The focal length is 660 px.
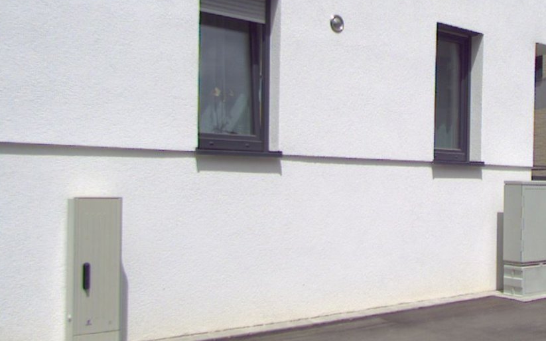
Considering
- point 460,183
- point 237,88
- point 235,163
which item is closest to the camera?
point 235,163

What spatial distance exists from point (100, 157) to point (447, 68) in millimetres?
4512

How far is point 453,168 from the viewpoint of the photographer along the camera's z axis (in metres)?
7.65

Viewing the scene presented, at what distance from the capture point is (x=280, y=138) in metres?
6.47

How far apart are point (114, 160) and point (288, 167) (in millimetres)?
1626

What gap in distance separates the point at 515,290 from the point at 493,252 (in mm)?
559

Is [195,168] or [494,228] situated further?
[494,228]

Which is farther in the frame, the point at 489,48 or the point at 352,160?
the point at 489,48

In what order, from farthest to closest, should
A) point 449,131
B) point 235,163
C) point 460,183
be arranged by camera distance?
point 449,131, point 460,183, point 235,163

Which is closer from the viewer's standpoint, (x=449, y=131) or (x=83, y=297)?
(x=83, y=297)

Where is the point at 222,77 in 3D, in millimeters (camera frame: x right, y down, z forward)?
(-459, -871, 6605)

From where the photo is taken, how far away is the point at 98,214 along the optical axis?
5.34 metres

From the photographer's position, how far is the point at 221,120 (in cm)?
659

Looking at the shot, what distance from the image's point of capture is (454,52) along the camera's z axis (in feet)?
27.1

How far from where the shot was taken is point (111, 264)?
5389 millimetres

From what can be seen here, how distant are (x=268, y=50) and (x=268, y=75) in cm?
23

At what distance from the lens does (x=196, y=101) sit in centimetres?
606

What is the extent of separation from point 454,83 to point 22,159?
5.13m

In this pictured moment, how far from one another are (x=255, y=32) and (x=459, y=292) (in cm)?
377

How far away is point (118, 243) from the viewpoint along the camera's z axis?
18.8ft

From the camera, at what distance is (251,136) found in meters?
6.57

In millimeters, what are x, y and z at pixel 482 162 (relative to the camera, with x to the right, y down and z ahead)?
(2563, -106, 7779)

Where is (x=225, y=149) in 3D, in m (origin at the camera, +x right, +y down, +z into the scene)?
(-0.40, -0.18, 6.09)
